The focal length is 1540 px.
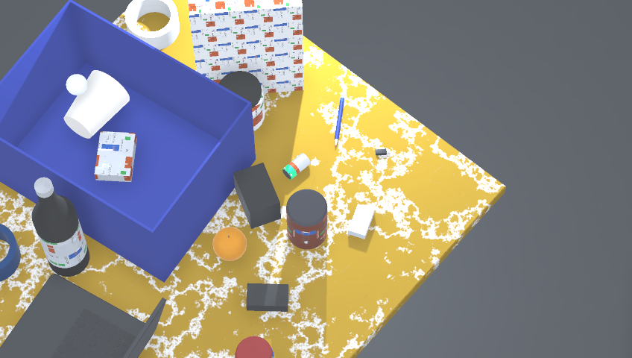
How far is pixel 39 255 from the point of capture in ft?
9.299

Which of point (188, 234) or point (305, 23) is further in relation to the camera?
point (305, 23)

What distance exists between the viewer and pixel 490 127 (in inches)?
153.03

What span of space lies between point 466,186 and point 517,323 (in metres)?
0.847

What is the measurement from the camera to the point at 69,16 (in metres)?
2.845

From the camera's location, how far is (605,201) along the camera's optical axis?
3.795 meters

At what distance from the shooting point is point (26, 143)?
2.934 metres

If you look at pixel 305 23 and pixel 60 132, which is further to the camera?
pixel 305 23

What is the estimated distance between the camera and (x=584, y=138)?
152.47 inches

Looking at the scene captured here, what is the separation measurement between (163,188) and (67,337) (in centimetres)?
33.9

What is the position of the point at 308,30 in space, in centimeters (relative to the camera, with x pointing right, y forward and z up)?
(-2.0, 401.4, 38.7)

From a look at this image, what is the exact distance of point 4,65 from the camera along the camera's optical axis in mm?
3967

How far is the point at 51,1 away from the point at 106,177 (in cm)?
129.1

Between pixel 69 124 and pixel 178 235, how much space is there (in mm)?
343

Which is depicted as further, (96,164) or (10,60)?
(10,60)

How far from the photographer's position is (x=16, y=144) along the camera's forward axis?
292.1 cm

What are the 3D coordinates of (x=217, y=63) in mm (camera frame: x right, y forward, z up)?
(-184, 2867, 215)
